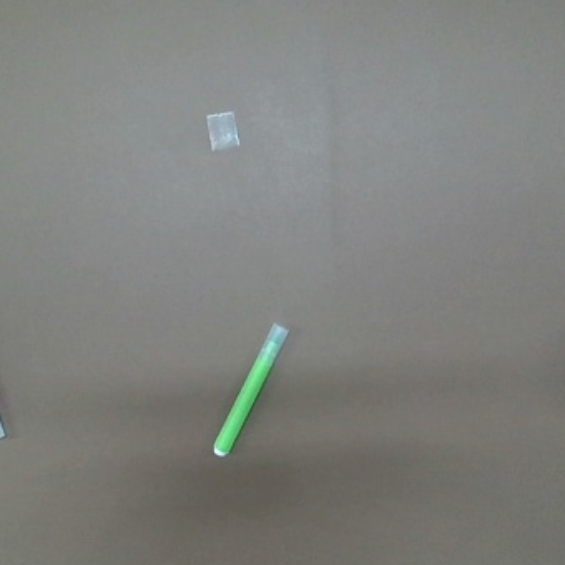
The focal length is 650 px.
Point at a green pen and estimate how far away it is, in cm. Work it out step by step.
Position in the image: (258, 374)
Opposite edges: (217, 455), (281, 327)
Size in pixels = sqrt((281 - 217)^2 + (455 - 327)^2) = 143 px
True size: about 13.1 cm
Distance from the camera = focal length * true size / size in pixels = 650 * 13.1 / 143 = 59.5 cm
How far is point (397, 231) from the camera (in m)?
0.560
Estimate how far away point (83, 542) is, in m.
0.615
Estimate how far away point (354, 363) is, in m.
0.581
